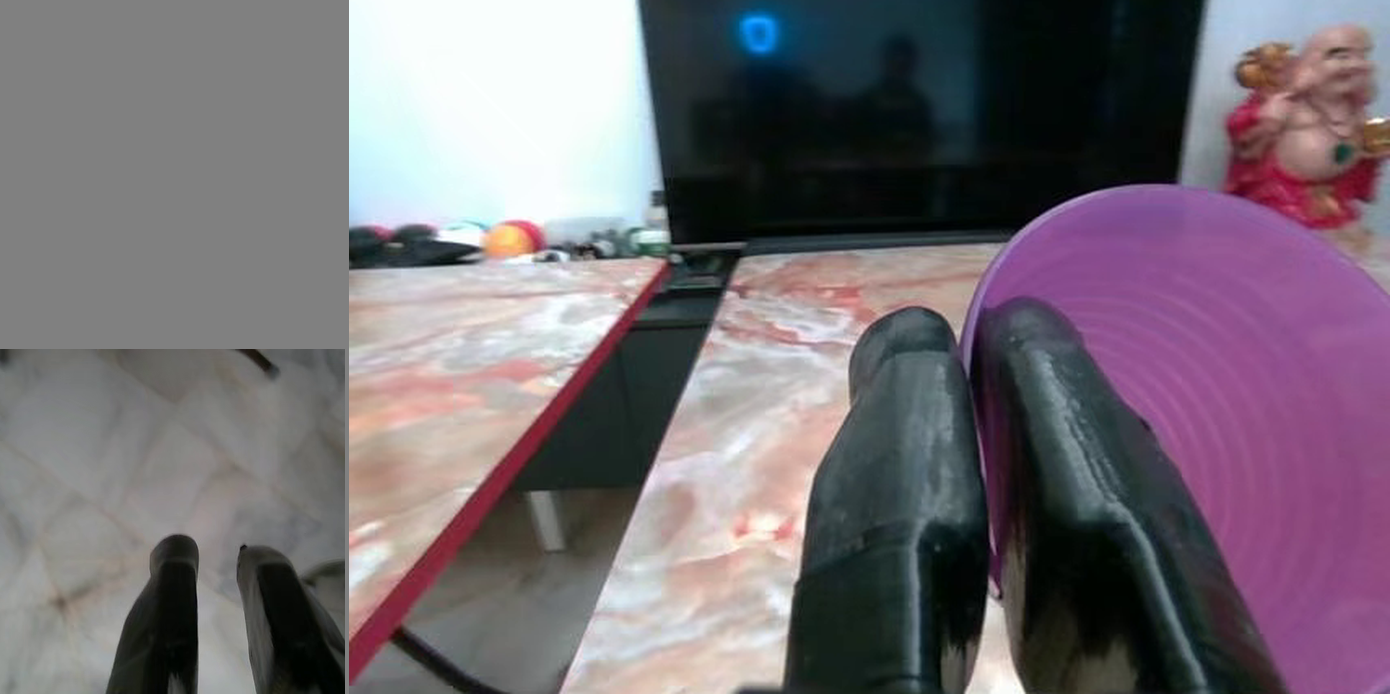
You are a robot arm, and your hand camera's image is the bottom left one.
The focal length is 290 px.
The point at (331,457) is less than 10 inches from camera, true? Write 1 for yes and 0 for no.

0

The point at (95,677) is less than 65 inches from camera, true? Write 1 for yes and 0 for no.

1

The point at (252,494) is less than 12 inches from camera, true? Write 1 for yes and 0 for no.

0

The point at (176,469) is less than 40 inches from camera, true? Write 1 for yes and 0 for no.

1

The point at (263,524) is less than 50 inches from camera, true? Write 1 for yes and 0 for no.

1

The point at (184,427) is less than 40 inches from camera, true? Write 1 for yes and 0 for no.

1

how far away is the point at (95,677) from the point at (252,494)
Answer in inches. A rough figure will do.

21

